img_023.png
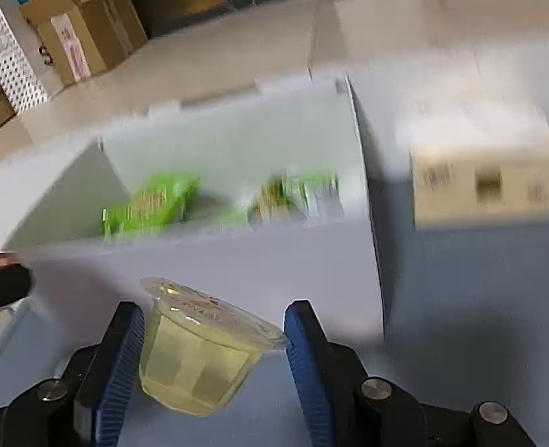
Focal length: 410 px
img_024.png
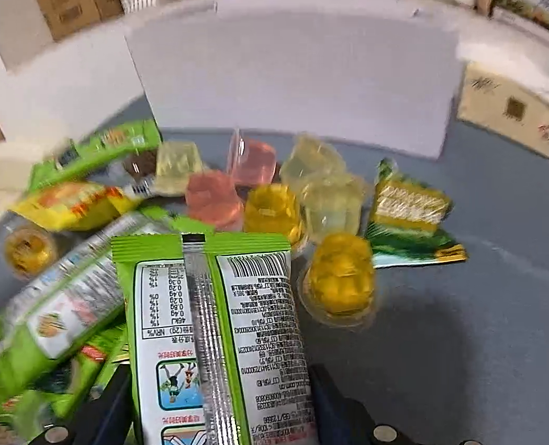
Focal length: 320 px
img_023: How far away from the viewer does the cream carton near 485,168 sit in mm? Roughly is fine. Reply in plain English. Looking through the camera, the cream carton near 485,168 is about 289 mm away.
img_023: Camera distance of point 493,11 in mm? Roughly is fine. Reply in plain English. The camera is separated from point 493,11 by 390 mm.
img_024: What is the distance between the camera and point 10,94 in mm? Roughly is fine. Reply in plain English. Seen from the camera, point 10,94 lies at a depth of 649 mm.
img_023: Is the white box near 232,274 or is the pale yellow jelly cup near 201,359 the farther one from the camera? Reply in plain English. Of the white box near 232,274 and the pale yellow jelly cup near 201,359, the more distant from the viewpoint is the white box.
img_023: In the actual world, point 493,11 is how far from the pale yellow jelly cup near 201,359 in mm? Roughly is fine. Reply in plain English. The actual distance between point 493,11 and the pale yellow jelly cup near 201,359 is close to 501 mm.
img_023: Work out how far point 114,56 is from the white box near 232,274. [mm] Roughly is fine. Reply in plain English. A straight line from point 114,56 to the white box near 232,274 would be 685 mm long.
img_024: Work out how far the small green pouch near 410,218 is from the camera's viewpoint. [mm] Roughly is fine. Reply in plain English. In camera coordinates, the small green pouch near 410,218 has a depth of 173 mm.
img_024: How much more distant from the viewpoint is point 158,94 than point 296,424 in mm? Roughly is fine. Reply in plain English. Depth-wise, point 158,94 exceeds point 296,424 by 210 mm.
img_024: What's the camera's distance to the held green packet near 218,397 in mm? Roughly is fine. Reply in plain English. The camera's distance to the held green packet near 218,397 comes out to 87 mm.
